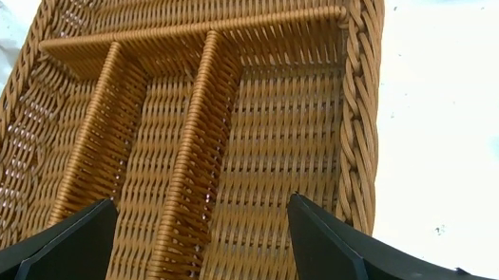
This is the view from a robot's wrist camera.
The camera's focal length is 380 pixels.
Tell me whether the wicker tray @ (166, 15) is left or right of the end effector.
Left.
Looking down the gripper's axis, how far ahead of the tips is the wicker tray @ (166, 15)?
Roughly 24.6 centimetres.
